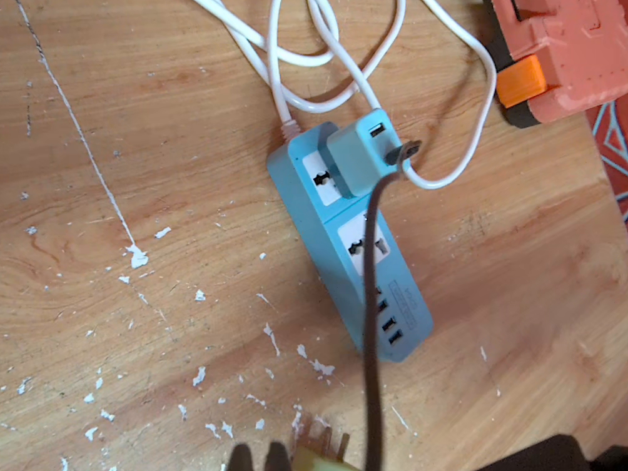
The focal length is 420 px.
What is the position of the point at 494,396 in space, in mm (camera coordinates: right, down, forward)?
(149, 127, 384)

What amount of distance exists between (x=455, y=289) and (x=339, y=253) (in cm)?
14.5

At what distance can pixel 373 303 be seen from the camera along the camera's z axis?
0.289 meters

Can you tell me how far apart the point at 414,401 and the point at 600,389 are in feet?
0.813

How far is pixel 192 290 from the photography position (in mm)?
254

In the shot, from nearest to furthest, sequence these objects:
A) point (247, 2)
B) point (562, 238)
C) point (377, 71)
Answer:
point (247, 2), point (377, 71), point (562, 238)

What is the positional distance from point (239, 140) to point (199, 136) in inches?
1.13

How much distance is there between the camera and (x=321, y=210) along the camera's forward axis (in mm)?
279

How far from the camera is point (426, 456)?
1.093ft

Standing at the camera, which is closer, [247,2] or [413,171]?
[247,2]

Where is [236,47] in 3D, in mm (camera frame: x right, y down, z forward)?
(-57, -128, 298)

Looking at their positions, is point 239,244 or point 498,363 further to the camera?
point 498,363

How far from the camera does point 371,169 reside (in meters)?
0.254

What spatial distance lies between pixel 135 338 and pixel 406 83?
303mm

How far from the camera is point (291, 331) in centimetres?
28.7

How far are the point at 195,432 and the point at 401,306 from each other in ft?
0.508

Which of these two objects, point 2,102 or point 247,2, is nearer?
point 2,102

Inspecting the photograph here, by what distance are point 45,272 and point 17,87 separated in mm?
100

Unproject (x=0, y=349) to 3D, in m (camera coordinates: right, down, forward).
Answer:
(-0.159, 0.054, 0.194)

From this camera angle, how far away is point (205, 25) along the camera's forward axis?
0.287m

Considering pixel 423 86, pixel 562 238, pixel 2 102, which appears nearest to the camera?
pixel 2 102

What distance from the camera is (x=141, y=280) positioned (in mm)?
237

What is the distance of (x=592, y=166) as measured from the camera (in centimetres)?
53.6
